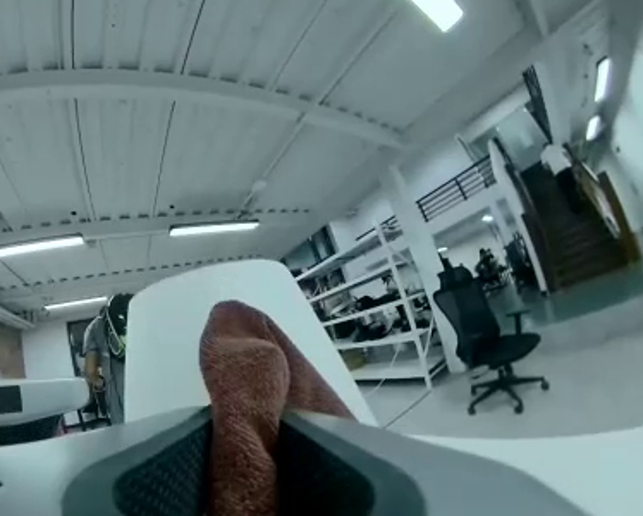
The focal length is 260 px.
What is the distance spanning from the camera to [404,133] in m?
3.091

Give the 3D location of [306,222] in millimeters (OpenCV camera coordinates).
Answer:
(-226, -577, 4292)

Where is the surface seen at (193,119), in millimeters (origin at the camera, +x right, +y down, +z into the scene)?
(-984, -1178, 1853)

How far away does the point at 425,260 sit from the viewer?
3.089 m

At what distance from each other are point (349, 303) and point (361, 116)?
2330 mm

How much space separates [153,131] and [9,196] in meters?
1.626

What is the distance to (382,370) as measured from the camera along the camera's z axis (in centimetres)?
321.3

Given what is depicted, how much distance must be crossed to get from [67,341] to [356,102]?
19.560 feet

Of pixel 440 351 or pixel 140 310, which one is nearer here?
pixel 140 310

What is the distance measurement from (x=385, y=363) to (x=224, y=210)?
303.8cm

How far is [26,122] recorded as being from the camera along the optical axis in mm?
995

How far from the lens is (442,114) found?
2.754m

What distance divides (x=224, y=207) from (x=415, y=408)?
10.419ft

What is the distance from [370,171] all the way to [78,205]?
355.7 centimetres

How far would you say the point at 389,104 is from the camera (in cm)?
258.1

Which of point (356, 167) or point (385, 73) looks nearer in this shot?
point (385, 73)

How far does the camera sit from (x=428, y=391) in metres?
2.503

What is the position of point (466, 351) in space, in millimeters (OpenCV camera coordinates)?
(1126, 670, 1884)

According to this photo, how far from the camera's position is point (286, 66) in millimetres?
1766

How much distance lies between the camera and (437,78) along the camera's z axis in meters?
2.395

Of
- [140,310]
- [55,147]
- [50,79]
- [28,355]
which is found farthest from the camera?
[28,355]

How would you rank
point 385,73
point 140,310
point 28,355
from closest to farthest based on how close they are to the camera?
1. point 140,310
2. point 385,73
3. point 28,355

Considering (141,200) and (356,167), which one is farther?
(356,167)
